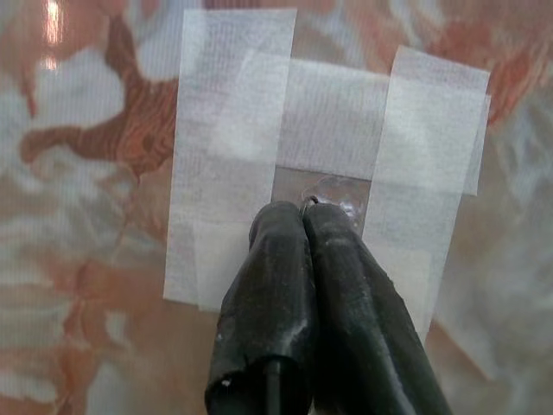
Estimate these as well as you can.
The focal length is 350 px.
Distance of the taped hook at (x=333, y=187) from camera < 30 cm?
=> yes
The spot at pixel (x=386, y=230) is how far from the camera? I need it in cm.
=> The depth is 12.4 cm.
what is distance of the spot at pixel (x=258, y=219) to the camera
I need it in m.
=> About 0.103 m from the camera.
